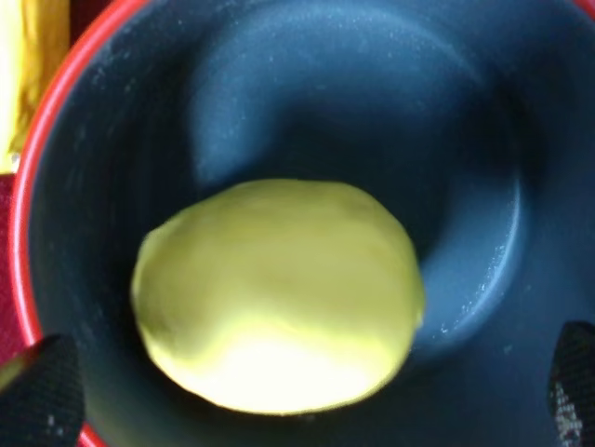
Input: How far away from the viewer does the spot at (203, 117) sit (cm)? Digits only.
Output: 18.1
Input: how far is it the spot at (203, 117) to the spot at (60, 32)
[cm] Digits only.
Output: 4.9
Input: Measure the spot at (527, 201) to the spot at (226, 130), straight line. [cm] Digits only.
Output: 10.0
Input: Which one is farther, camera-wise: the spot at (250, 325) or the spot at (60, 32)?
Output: spot at (60, 32)
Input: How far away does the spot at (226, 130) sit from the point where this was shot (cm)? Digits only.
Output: 18.2
